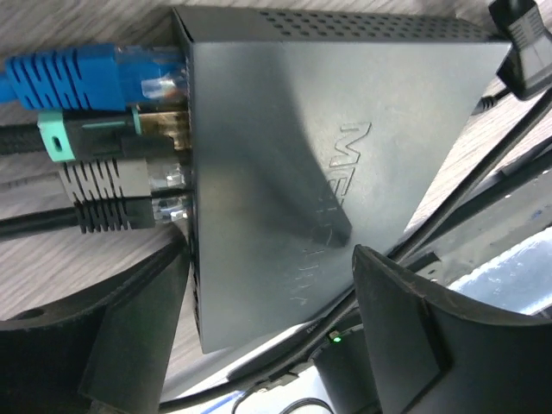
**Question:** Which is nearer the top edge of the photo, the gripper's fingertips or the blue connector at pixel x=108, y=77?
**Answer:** The blue connector at pixel x=108, y=77 is closer to the top edge than the gripper's fingertips.

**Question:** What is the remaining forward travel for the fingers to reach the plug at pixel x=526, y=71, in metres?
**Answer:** 0.030 metres along the approach axis.

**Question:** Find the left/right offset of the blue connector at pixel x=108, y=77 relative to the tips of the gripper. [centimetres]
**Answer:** Just about 3.4 centimetres left.

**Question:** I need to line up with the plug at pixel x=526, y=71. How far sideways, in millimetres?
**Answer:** Should be 91 millimetres right.

